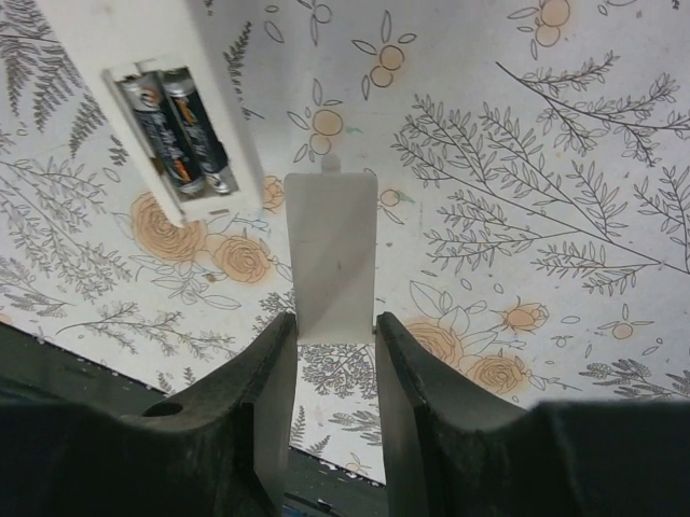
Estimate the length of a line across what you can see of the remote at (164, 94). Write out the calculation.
Real size ≈ 3.7 cm
Edges: (113, 126), (220, 60)
Apparent size = √((220 − 113)² + (126 − 60)²) = 126 px
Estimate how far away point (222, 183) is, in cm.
15.6
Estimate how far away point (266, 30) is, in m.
0.186
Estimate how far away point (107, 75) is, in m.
0.124
